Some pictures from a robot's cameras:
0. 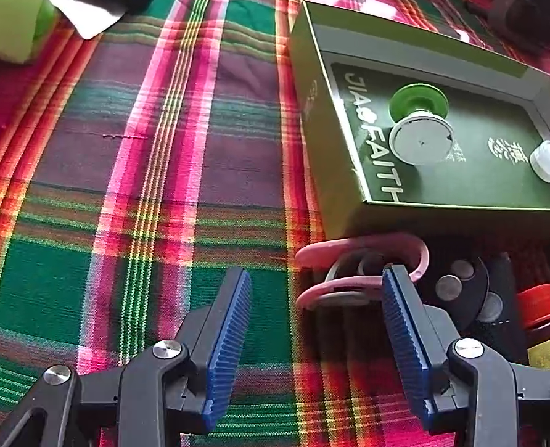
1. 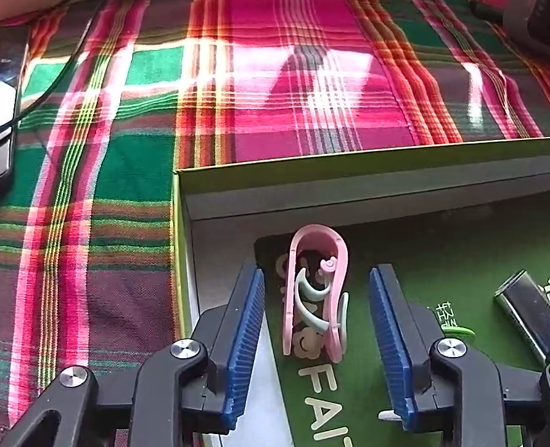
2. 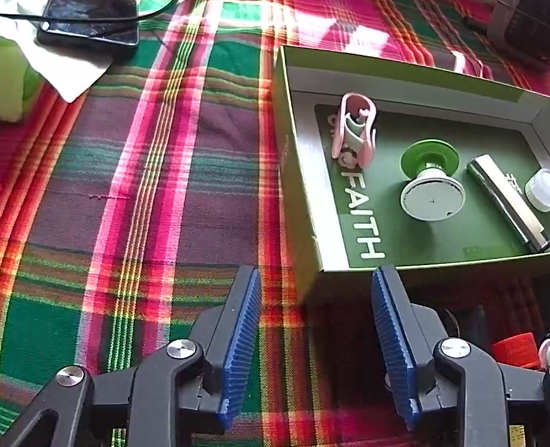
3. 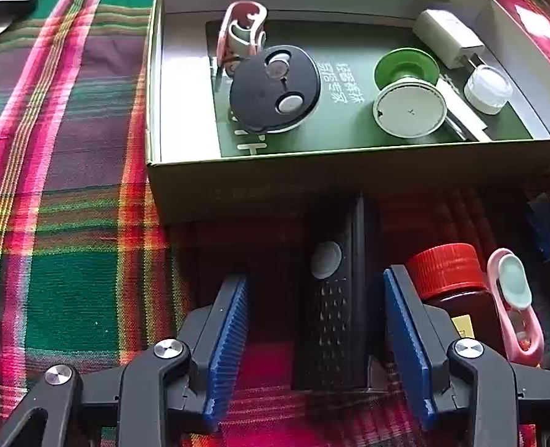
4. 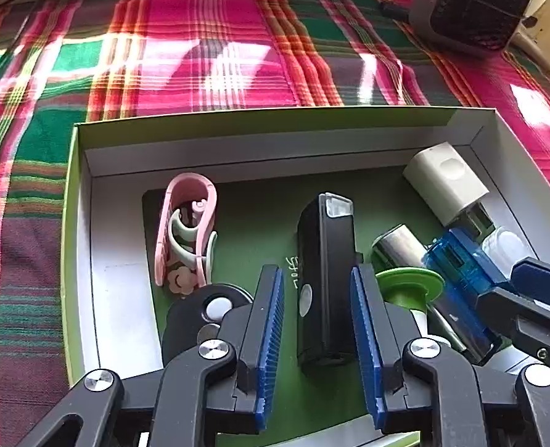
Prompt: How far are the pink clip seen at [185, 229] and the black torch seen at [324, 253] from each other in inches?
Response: 2 inches

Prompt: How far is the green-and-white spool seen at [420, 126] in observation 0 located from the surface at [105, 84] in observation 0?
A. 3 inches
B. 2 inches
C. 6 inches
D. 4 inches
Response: C

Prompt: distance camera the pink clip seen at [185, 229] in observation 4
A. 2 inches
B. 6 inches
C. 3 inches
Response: B

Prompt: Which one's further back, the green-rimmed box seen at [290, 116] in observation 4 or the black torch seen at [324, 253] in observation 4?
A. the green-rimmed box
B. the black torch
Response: A

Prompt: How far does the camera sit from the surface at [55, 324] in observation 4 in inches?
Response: 5 inches

